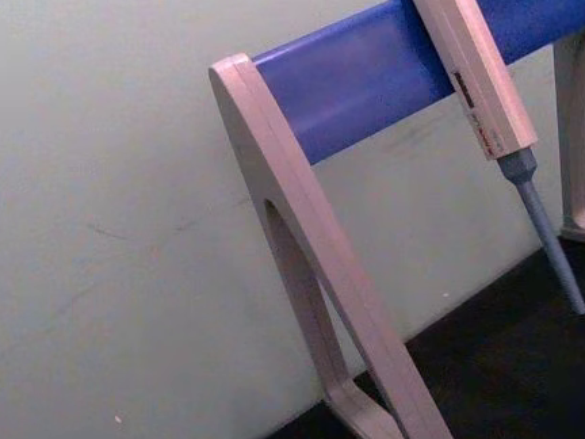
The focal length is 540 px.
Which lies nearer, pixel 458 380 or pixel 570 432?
pixel 570 432

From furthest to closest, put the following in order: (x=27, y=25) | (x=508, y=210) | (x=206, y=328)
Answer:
(x=508, y=210) > (x=206, y=328) > (x=27, y=25)

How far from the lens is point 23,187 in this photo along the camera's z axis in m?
0.346

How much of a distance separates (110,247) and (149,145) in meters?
0.076

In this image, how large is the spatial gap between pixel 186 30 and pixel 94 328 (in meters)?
0.219

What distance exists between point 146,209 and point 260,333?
0.133 metres

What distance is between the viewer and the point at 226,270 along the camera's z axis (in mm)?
405

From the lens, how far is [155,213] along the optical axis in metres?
0.378

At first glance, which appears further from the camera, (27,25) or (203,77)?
(203,77)

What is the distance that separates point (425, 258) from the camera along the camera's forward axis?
17.75 inches

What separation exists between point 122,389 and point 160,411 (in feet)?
0.114

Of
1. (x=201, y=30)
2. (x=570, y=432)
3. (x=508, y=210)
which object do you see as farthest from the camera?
(x=508, y=210)

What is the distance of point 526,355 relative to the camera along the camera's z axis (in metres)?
0.330

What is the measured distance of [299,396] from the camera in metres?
0.449

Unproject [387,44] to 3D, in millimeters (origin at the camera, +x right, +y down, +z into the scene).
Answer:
(40, -73, 219)

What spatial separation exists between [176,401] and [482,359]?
228 millimetres

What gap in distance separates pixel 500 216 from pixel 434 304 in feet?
0.319

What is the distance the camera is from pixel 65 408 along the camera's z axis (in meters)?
0.392

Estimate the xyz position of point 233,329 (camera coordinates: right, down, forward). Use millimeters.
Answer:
(-45, 84, 417)

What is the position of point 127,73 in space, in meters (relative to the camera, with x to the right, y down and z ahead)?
(-0.110, -0.097, 0.350)

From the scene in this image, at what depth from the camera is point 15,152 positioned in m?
0.340

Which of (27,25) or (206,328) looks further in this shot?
(206,328)

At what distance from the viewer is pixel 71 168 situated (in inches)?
13.90
